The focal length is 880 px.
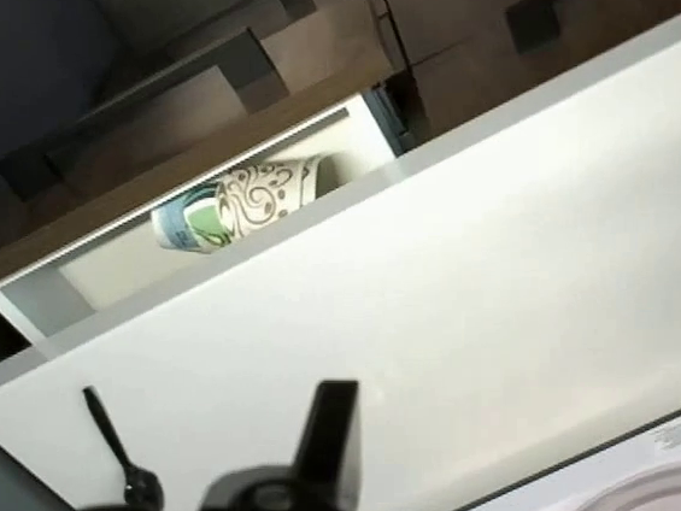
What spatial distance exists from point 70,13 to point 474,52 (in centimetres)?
74.8

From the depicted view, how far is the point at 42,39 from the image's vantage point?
3.752ft

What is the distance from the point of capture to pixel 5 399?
654 millimetres

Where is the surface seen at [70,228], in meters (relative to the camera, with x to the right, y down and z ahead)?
(-0.191, -0.018, 0.659)

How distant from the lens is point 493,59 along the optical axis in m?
0.669

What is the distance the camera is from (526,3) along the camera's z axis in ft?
2.174

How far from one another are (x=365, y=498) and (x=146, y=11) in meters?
0.916

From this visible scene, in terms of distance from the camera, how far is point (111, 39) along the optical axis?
133.5 centimetres

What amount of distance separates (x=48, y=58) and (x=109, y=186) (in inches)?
21.10

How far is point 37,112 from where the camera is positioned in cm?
103.3

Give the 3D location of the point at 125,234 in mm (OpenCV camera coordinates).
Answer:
(-161, -15, 695)

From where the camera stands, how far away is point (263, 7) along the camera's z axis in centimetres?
104.8

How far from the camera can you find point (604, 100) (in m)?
0.548

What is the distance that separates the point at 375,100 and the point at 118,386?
0.898 ft

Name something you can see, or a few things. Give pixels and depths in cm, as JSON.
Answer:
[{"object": "drawer", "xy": [134, 189], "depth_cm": 65.2}]

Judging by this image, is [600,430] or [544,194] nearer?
[544,194]
